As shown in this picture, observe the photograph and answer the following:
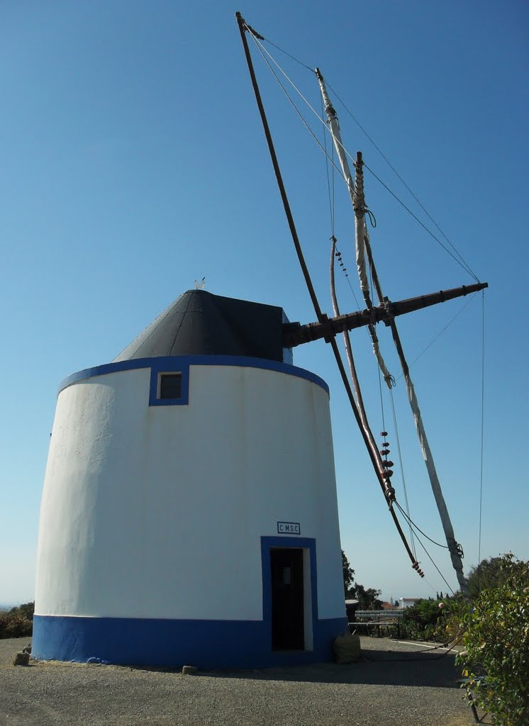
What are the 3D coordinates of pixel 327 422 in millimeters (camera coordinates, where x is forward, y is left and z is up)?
(16609, -1615, -1542)

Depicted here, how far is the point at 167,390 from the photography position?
587 inches

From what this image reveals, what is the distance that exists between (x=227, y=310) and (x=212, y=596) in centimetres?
775

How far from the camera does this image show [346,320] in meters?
18.9

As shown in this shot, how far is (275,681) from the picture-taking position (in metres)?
11.5

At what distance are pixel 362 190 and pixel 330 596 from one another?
1135cm

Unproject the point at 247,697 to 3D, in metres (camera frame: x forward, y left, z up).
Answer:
(9.94, 0.27, -5.15)

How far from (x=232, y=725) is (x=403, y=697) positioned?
3261mm

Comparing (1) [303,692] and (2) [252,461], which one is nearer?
(1) [303,692]

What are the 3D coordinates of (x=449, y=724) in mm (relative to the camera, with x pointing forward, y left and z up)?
(8336, -2386, -4666)

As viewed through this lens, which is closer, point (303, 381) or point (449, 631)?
point (449, 631)

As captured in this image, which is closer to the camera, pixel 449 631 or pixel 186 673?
pixel 449 631

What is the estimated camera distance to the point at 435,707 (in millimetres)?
9453

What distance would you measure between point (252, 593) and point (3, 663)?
545cm

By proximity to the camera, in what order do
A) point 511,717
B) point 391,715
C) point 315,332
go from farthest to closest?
point 315,332, point 391,715, point 511,717

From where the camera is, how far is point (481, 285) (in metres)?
18.0

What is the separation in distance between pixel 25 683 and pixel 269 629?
15.9 feet

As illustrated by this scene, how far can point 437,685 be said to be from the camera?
36.7 feet

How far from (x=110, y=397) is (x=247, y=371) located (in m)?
3.25

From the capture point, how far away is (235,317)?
17688 millimetres

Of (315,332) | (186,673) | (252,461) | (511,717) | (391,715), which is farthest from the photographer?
(315,332)

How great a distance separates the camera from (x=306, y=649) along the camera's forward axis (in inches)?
547

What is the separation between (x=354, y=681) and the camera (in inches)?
455
